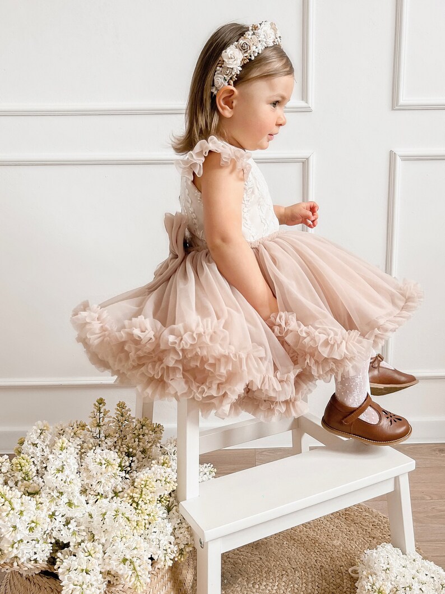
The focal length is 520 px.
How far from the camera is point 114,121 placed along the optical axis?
1.50m

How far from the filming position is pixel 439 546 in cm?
127

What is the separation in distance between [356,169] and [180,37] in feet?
2.06

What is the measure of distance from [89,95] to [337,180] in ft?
2.48

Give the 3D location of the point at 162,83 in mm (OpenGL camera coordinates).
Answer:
(-171, 604, -1482)

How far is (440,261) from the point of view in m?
1.64

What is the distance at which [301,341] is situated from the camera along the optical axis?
86cm

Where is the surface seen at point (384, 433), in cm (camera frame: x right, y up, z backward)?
(32, -27, -102)

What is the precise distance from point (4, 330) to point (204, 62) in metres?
1.06

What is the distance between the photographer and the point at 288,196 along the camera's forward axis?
61.5 inches

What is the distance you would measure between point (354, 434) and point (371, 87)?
1014 mm

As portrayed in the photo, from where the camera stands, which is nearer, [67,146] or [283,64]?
[283,64]

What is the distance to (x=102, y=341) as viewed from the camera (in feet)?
2.76

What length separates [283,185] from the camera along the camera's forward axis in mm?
1553

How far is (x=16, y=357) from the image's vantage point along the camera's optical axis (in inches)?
64.8

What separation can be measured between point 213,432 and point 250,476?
0.22 m

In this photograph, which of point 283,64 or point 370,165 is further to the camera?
point 370,165

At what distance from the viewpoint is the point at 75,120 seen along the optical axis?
150 cm

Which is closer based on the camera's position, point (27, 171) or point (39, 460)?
point (39, 460)

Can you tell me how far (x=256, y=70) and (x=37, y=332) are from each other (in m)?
1.08

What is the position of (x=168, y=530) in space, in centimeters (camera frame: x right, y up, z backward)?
(-10, -42, -93)
